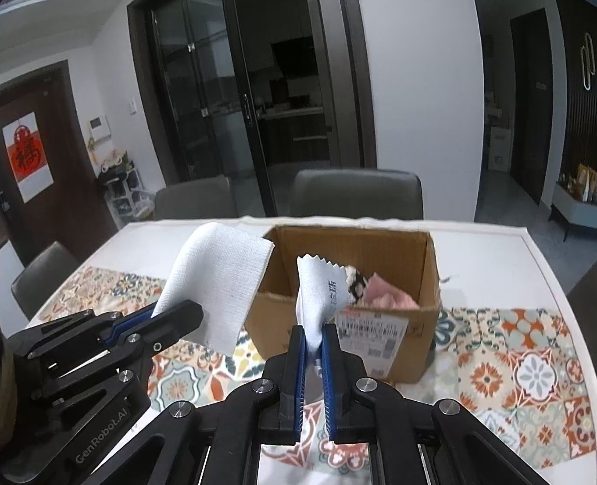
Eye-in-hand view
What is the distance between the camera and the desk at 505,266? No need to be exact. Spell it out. forty-four centimetres
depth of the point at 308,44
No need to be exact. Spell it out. two hundred seventy-six centimetres
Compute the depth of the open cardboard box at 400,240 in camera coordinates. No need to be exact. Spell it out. thirty-five centimetres
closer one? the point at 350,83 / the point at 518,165 the point at 350,83
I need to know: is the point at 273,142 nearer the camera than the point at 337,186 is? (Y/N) N
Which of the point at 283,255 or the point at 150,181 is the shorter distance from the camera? the point at 283,255
